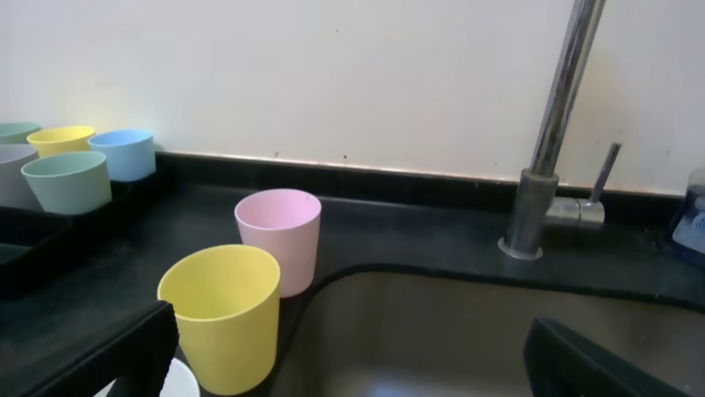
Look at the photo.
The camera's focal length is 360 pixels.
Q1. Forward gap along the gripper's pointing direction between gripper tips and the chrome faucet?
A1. around 25.6 cm

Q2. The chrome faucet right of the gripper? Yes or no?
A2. yes

